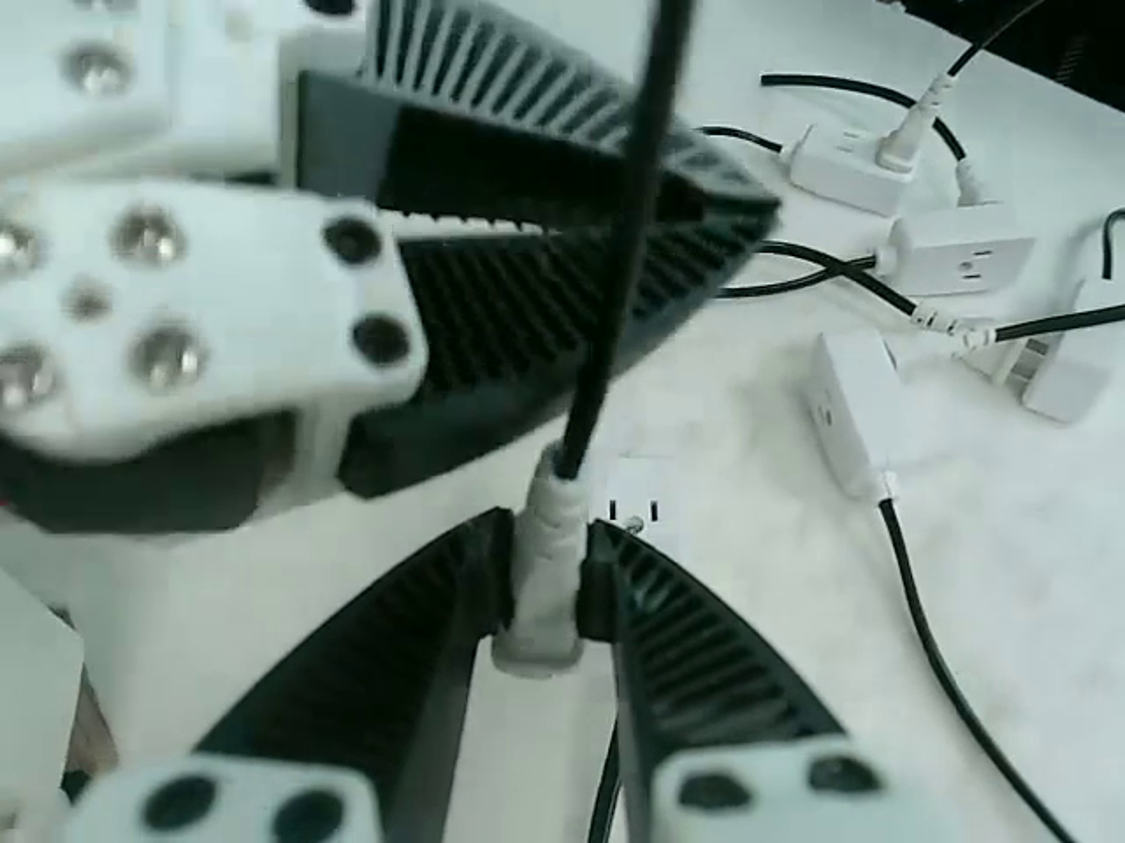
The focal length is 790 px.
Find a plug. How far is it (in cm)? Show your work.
Pixel: (955, 250)
Endpoints: (951, 209), (958, 293)
Size in pixels = √((958 − 951)² + (293 − 209)²) = 84 px
True size ≈ 3.2 cm
Distance from the camera = focal length × true size ÷ size in pixels = 790 × 3.2 ÷ 84 = 30.1 cm
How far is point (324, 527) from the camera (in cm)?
24.8
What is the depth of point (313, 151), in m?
0.092
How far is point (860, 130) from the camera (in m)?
0.355
